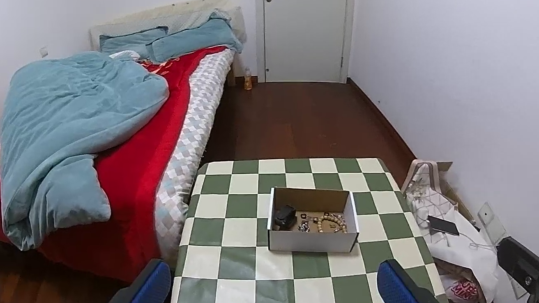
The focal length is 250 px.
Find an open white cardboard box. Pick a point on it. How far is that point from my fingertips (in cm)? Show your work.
Where the fingertips would meet: pixel (272, 252), depth: about 13.1 cm
Open white cardboard box: pixel (314, 242), depth: about 48.9 cm
Forward = object depth - fingertip depth = 48.9 - 13.1 = 35.8 cm
Right of the fingertips: about 8.3 cm
Down from the fingertips: about 7.6 cm
Total distance = sqrt(forward^2 + right^2 + down^2) = sqrt(35.8^2 + 8.3^2 + 7.6^2) = 37.5 cm
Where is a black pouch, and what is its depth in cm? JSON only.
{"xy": [285, 217], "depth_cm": 51.5}
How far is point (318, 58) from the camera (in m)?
2.26
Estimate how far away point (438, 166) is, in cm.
95.2
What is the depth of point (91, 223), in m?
0.56
